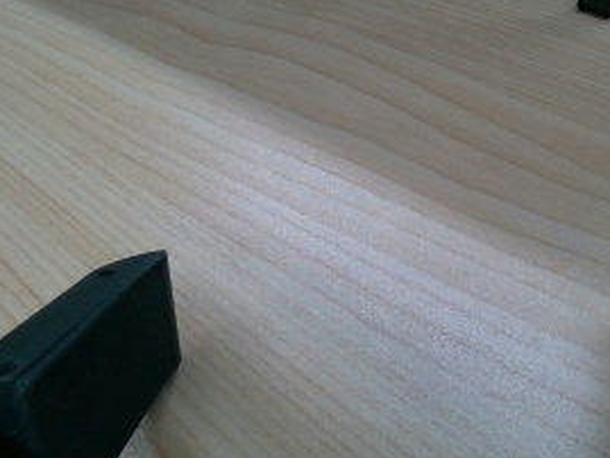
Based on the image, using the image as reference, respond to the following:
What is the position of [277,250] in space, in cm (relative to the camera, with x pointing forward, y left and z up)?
(13.6, 0.7, -0.6)

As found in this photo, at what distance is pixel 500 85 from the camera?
17.0cm

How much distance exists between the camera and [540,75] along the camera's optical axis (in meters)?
0.172

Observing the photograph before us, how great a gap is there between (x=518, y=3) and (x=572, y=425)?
17.8 cm

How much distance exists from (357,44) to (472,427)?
0.483 feet

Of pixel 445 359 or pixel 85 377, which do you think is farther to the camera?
pixel 445 359

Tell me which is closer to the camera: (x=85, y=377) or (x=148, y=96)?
(x=85, y=377)

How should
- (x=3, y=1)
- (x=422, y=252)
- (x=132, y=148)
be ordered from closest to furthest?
(x=422, y=252), (x=132, y=148), (x=3, y=1)

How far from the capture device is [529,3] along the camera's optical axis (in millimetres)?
203

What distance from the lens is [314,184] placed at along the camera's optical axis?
149 mm

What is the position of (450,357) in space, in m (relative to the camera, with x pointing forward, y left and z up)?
(0.112, -0.034, -0.030)

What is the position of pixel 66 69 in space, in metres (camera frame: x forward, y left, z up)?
(0.195, 0.087, 0.059)

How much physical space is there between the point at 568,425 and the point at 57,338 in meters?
0.098

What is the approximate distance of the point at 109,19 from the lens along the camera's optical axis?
0.709ft

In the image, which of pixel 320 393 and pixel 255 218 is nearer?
pixel 320 393

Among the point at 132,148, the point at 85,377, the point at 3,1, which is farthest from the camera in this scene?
the point at 3,1

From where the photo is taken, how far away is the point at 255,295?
0.419 ft

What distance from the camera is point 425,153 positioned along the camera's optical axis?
152 millimetres

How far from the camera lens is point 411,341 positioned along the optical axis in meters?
0.115

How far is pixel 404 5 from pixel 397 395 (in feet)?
0.550

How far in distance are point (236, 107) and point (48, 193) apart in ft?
0.208

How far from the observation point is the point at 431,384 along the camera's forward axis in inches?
4.27
